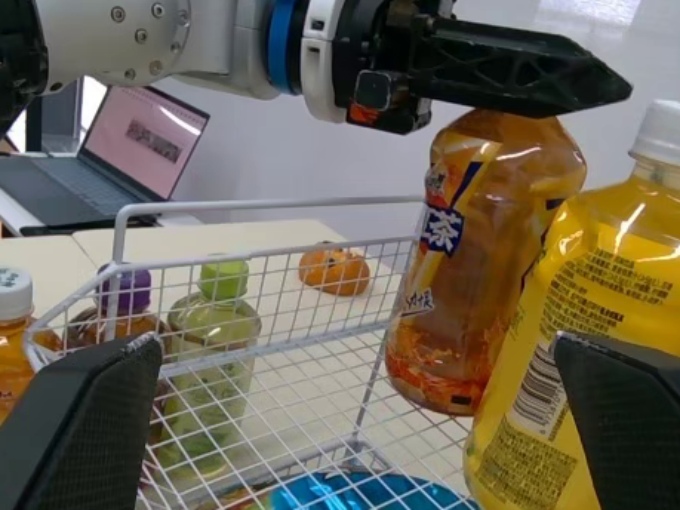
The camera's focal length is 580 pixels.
i need the depth for the point at [621, 88]
Report lengths in cm.
=> 20.8 cm.
From the camera's point of view, is the point at [531, 315] more than 10 cm away?
=> Yes.
How far does the point at [513, 264] sit from the point at [621, 88] (cm)?
=> 7.2 cm.
So how far is the point at [368, 104] from the point at [498, 485] (cm)?
=> 15.3 cm.
Let me check the distance from the point at [27, 215] to the point at [531, 315]. Report lengths in cm.
=> 93.6 cm.
